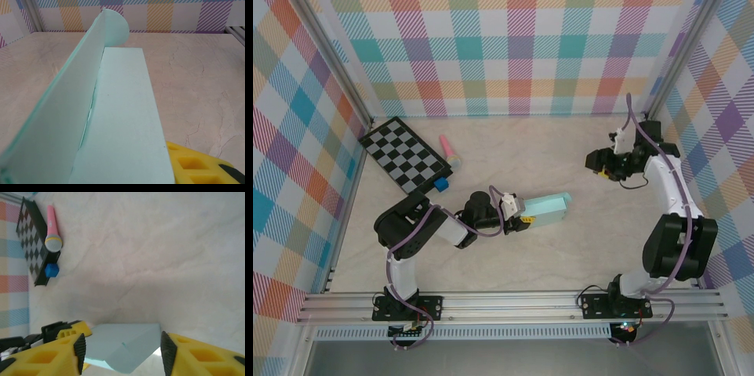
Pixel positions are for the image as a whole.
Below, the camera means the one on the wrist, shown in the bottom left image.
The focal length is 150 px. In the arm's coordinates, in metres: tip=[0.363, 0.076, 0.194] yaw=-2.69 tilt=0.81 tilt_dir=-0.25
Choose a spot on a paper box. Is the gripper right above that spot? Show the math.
Paper box: pixel (126, 349)
Going straight down, the gripper lands at: (196, 308)
Offset right in the picture ~ -0.065 m
Offset up in the picture ~ -0.049 m
Picture right, in the arm's axes = (cos(yaw), sin(yaw)) = (cos(-2.69), sin(-2.69)) = (-0.900, -0.436)
Picture up, in the arm's axes = (-sin(yaw), cos(yaw)) = (0.436, -0.900)
Move = offset right * picture right + offset up * picture up = -0.065 * (-0.900, -0.436) + (-0.049) * (0.436, -0.900) = (0.037, 0.072) m
Goal = tip + move = (0.363, 0.076) + (0.037, 0.072) = (0.400, 0.148) m
Length of the move = sqrt(0.037**2 + 0.072**2) = 0.081 m
Lined up (within 0.02 m)? 0.081 >= 0.02, so no
